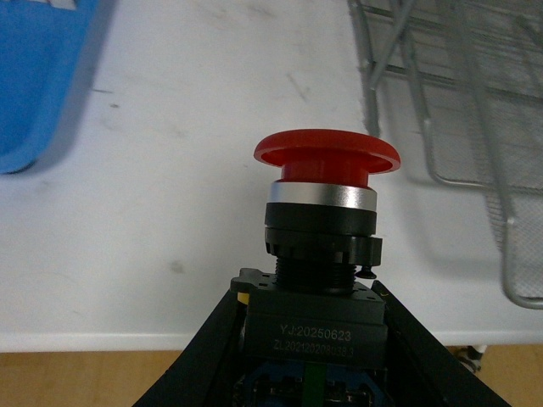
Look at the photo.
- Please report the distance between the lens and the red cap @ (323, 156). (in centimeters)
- 8.0 cm
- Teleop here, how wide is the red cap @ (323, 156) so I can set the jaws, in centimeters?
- 1.2 cm
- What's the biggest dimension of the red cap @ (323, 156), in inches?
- 1.4 in
